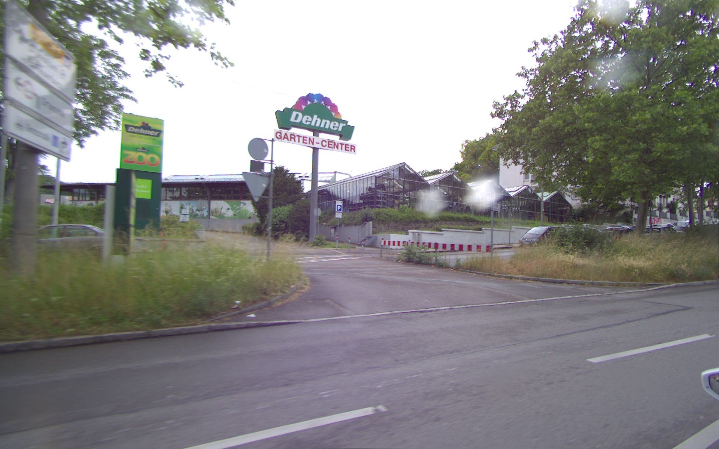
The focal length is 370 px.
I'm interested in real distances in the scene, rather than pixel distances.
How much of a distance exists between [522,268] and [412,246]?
197 inches

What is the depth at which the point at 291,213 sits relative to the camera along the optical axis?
29.6 meters

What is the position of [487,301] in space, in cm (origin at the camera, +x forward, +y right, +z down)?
(841, 286, 162)

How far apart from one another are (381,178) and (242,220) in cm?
2075

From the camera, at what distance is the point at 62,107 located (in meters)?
7.09

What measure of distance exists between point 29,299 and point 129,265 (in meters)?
1.48

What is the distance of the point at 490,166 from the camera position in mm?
73396

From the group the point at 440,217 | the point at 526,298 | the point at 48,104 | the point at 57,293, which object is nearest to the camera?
the point at 57,293

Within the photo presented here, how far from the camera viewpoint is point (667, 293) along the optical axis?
9.55 meters

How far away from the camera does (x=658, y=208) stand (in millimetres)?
51378

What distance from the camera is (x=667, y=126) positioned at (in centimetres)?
1326

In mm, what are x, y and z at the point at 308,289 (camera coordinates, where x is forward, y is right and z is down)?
(8810, -1297, 1429)

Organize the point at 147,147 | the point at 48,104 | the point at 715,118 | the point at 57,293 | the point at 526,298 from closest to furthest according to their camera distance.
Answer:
the point at 57,293 → the point at 48,104 → the point at 526,298 → the point at 715,118 → the point at 147,147

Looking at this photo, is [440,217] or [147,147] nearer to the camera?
[147,147]

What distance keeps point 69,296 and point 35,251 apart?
6.74ft

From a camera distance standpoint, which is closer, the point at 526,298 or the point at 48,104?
the point at 48,104

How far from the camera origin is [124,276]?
6.35 m

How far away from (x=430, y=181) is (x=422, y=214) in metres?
4.60

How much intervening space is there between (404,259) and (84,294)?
40.6ft

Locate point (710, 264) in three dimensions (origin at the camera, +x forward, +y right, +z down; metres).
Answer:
(13.54, 12.79, 1.32)

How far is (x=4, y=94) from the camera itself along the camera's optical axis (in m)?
5.52

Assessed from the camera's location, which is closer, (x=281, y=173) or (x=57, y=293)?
(x=57, y=293)

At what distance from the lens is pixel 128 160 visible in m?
19.7
